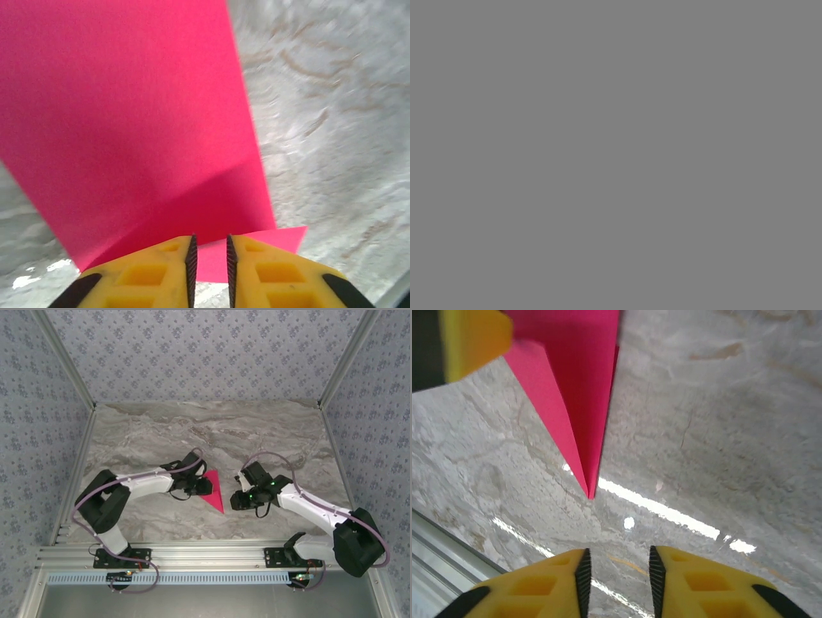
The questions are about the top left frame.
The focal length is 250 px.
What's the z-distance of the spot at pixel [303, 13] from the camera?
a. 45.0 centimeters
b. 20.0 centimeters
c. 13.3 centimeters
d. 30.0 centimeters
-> c
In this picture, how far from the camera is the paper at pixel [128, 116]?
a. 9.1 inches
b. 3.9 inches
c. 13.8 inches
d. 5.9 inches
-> b
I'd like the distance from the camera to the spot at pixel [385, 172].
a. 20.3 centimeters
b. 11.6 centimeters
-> a
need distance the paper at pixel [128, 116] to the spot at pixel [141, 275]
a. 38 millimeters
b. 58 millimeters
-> b
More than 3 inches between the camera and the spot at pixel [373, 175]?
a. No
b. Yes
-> b
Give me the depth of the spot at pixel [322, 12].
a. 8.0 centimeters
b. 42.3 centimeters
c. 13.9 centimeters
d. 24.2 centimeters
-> c
